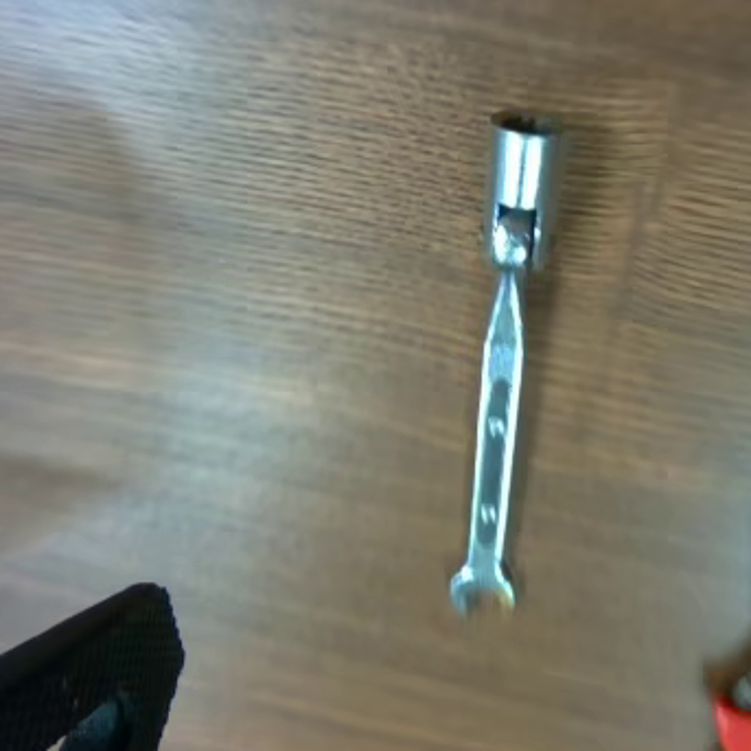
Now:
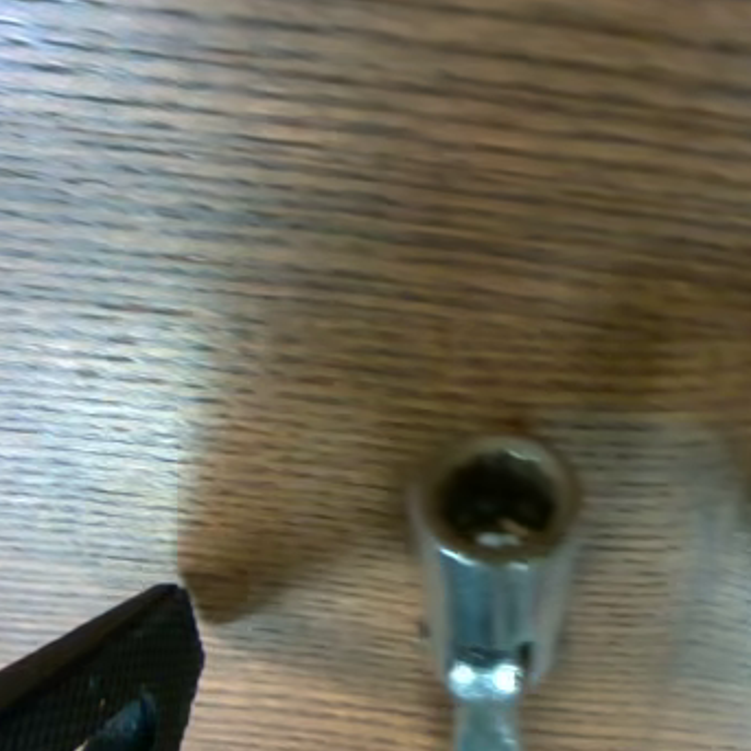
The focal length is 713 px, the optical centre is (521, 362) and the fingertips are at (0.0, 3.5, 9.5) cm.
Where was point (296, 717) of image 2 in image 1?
[387, 334]
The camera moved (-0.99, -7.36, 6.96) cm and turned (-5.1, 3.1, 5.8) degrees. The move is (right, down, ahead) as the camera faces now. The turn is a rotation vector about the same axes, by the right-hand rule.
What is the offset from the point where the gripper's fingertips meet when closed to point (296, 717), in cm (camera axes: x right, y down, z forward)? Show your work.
Same point in image 1: (387, 334)
Lens distortion: small
With the camera's turn undone = (387, 334) rotated by (5.1, -3.1, -5.8) degrees = (340, 285)
Disparity in y = 285 − 717 = -432 px
Pixels from centre = 285 − 362 = -77 px
Depth = (focal length × move down − pixels from centre × move ahead) ÷ disparity = (713 × (-7.36) − (-77) × 6.96) ÷ (-432) = (-5247.68 − (-535.92)) ÷ (-432) = -4711.76 ÷ (-432) = 10.9 cm
Right of the camera = (x − centre x) × depth ÷ focal length = (296 − 521) × 10.9 ÷ 713 = -3.4 cm
Down from the camera = (y − centre y) × depth ÷ focal length = (717 − 362) × 10.9 ÷ 713 = 5.4 cm
Offset = (right, down, depth) − fingertips = (-3.4, 5.4, 10.9) − (0.0, 3.5, 9.5) = (-3.4, 1.9, 1.4) cm
Between the fingers? no
